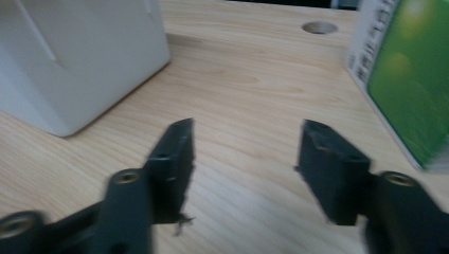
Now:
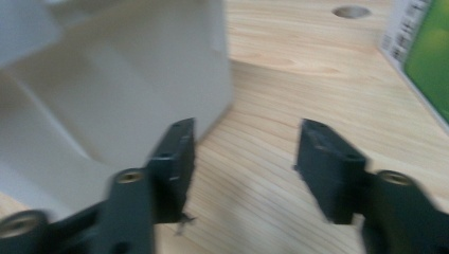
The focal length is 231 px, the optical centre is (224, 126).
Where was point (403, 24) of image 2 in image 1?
[366, 45]
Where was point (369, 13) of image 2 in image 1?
[336, 29]
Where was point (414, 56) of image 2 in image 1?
[377, 78]
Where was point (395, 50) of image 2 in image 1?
[359, 70]
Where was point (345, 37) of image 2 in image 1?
[312, 54]
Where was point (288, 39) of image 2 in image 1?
[255, 55]
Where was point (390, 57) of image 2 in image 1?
[355, 77]
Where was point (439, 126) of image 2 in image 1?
[402, 154]
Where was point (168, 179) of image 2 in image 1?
on the gripper
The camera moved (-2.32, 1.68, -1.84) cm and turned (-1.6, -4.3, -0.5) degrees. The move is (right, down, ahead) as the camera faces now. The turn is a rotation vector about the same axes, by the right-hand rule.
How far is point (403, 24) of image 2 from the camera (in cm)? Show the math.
In image 1: (366, 45)
Lens distortion: small
Without the rotation = (366, 45) rotated by (1.6, 4.3, 0.5) degrees = (394, 35)
Shift in y = 35 - 24 = 11 px
Pixels from centre = 35 - 126 = -91 px
Depth = (focal length × move down - pixels from centre × move ahead) / shift = (231 × 1.68 - (-91) × (-1.84)) / 11 = (388.08 - 167.44) / 11 = 220.64 / 11 = 20.1 cm
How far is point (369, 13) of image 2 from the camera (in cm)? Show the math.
In image 1: (336, 29)
Lens distortion: small
Without the rotation = (336, 29) rotated by (1.6, 4.3, 0.5) degrees = (361, 18)
Shift in x = 361 - 369 = -8 px, too small to triangulate
Depth ≈ 32.8 cm
